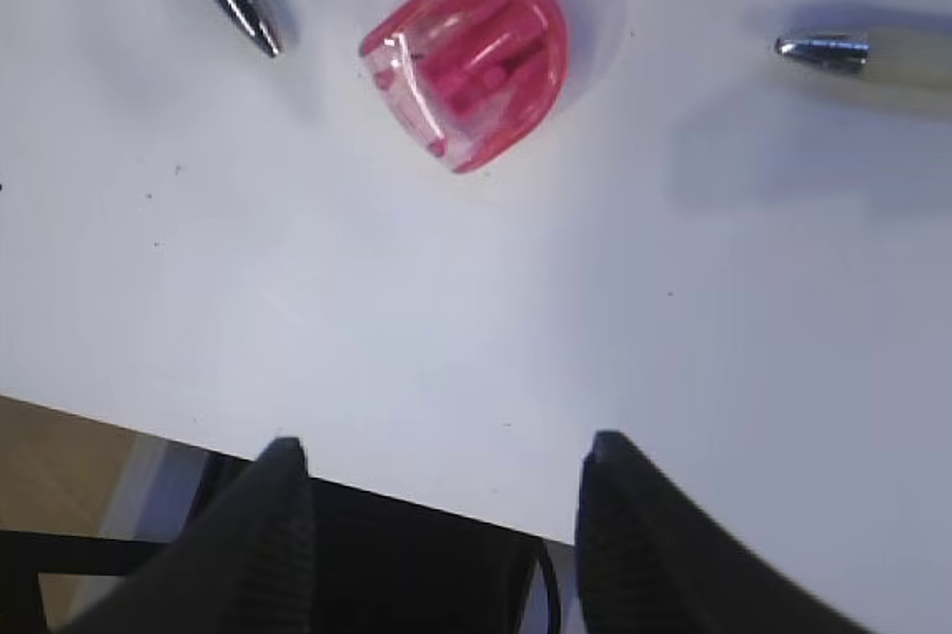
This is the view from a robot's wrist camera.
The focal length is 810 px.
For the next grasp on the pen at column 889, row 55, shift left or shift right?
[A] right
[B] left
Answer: [A]
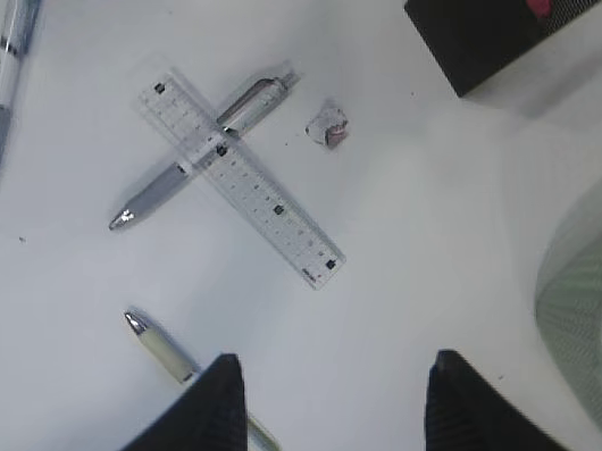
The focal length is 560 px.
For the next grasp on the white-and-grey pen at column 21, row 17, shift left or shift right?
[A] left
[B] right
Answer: [A]
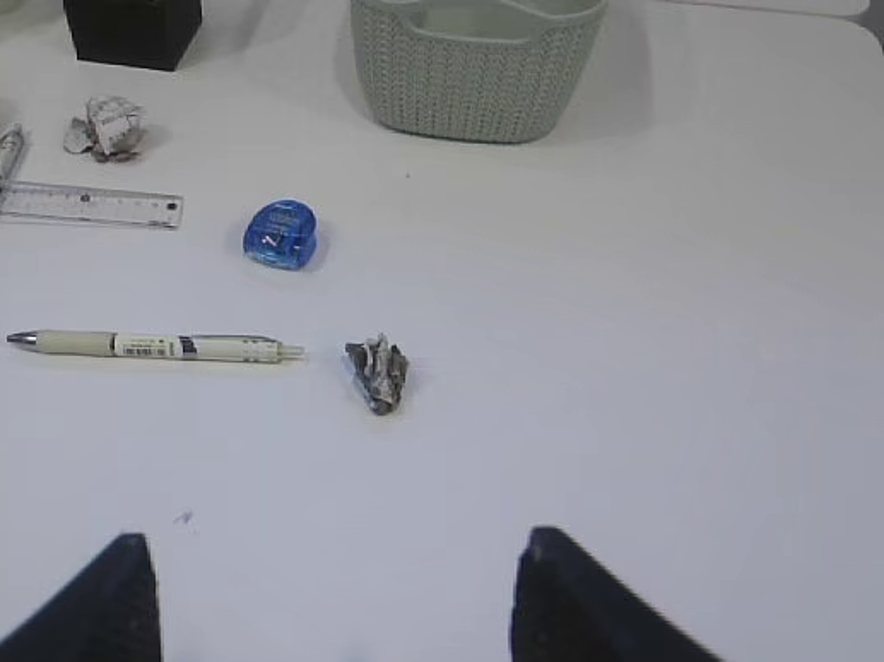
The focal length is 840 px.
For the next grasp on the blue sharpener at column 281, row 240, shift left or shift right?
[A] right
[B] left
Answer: [B]
